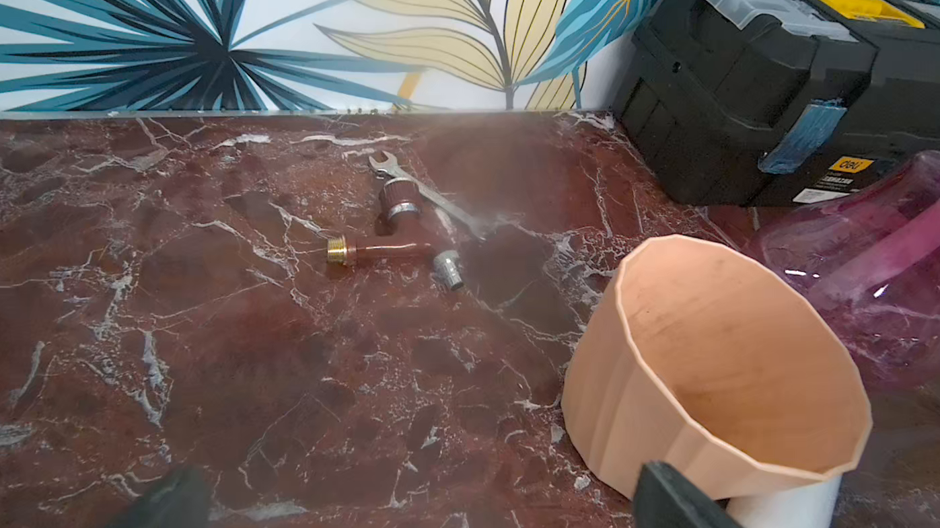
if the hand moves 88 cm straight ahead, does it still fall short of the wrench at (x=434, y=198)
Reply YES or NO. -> NO
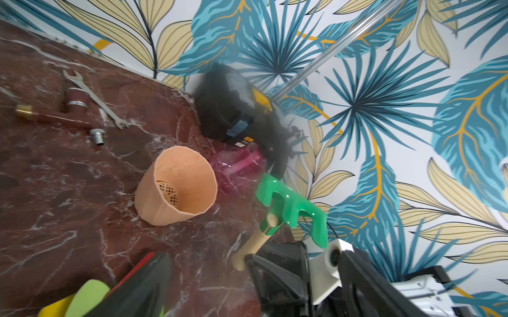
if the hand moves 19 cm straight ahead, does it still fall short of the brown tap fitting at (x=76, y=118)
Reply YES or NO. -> YES
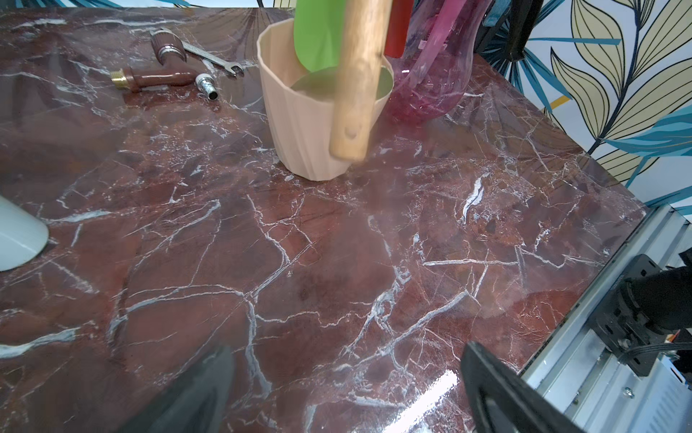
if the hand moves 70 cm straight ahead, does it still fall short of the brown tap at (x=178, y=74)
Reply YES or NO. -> NO
